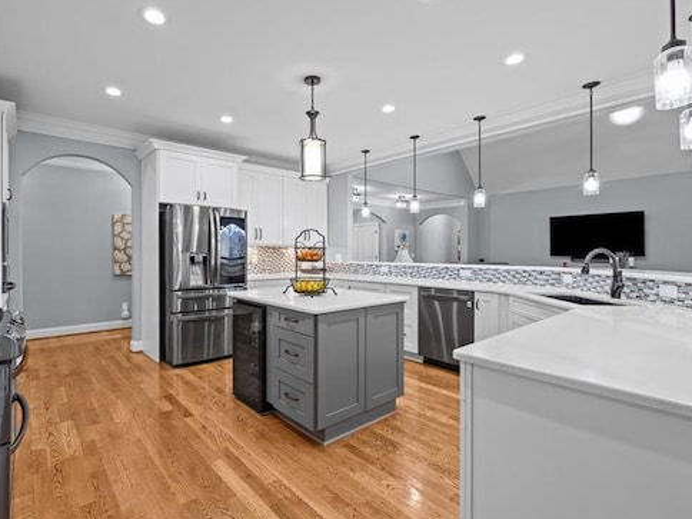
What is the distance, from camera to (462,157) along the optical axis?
801 cm

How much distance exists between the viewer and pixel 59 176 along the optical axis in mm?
5001

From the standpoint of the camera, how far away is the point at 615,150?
6.08 metres

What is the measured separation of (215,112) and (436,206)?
271 inches

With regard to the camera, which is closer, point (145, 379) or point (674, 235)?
point (145, 379)

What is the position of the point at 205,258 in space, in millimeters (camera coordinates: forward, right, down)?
(4165, -1682, -18)

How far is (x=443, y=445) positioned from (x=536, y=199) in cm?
620

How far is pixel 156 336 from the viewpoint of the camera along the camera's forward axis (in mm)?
4019

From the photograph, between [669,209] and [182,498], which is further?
[669,209]

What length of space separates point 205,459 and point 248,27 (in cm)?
272

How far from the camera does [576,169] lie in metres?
6.66

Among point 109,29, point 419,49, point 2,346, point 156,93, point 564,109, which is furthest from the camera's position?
point 564,109

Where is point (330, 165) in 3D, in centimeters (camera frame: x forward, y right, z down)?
(605, -29, -156)

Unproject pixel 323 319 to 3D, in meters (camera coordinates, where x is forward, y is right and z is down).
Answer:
(2.42, -0.16, 0.39)

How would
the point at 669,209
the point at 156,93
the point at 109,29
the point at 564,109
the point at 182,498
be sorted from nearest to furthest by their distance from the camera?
the point at 182,498 → the point at 109,29 → the point at 156,93 → the point at 564,109 → the point at 669,209

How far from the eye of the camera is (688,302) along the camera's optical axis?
244 cm

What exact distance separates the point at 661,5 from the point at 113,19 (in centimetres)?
320

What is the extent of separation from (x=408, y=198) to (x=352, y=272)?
3.27m

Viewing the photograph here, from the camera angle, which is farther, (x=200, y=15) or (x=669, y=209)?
(x=669, y=209)

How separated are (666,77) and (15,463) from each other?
3713 mm

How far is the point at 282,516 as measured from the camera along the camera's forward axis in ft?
5.77

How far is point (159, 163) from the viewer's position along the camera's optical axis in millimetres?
3940

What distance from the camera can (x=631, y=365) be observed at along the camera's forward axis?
3.82 feet
